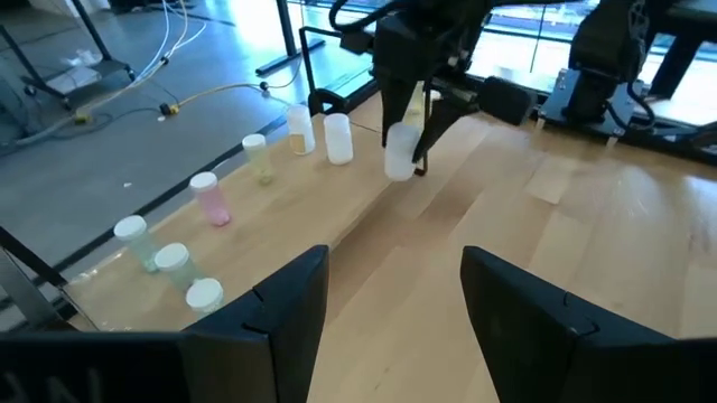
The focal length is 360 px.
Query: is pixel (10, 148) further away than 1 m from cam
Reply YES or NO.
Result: YES.
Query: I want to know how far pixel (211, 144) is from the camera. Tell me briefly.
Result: About 2.20 m from the camera.
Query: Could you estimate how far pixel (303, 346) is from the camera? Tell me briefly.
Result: I'd say 0.08 m.
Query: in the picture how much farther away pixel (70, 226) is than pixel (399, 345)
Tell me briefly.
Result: About 1.40 m further away.
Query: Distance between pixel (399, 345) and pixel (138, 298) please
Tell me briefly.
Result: I'd say 0.26 m.
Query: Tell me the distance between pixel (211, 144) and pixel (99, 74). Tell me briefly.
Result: It comes to 1.36 m.
